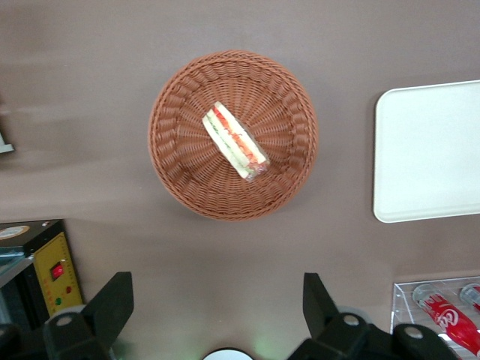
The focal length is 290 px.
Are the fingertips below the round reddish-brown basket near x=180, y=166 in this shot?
Yes.
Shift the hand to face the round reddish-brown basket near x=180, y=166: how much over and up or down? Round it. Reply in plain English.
You point straight at the round reddish-brown basket after moving 4 inches left and 1 inch up.
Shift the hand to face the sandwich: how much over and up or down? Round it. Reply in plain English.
You point straight at the sandwich after moving 0 inches right and 3 inches up.
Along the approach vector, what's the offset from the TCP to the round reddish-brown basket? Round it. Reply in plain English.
The round reddish-brown basket lies ahead of the gripper tips, along the gripper axis, by 16 inches.
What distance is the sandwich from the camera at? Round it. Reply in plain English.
The estimated depth of the sandwich from the camera is 18 inches.
